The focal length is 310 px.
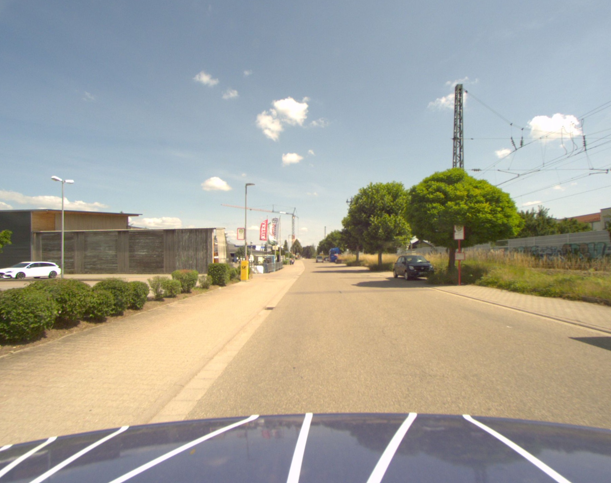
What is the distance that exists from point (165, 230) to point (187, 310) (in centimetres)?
2715

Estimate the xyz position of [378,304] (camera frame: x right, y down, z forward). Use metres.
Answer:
(2.53, 2.19, 10.42)

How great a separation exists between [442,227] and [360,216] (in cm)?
1692

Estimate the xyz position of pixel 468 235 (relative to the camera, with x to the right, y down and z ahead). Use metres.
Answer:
(8.15, -0.29, 15.22)

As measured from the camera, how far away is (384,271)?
3161 cm

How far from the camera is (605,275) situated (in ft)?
32.8

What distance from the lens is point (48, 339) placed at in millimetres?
5670

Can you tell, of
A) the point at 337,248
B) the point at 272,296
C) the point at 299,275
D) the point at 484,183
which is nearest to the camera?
the point at 272,296

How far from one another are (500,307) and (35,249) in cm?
4629

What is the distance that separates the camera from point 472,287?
14249mm

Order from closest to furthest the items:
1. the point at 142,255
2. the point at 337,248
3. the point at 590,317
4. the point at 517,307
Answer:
the point at 590,317, the point at 517,307, the point at 142,255, the point at 337,248

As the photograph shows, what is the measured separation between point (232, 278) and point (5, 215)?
36464mm

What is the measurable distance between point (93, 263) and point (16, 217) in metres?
11.1

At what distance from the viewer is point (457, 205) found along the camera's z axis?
1440cm

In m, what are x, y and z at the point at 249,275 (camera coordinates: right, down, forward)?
(-4.01, 2.49, 22.20)

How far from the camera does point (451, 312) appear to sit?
859cm

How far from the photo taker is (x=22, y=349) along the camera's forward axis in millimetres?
4913

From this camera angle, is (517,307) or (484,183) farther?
(484,183)

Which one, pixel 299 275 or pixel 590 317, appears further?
pixel 299 275

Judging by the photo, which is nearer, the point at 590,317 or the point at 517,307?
the point at 590,317

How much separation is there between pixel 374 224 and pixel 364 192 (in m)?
4.59

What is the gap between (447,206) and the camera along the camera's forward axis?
14.3 m

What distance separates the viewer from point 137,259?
3419 centimetres
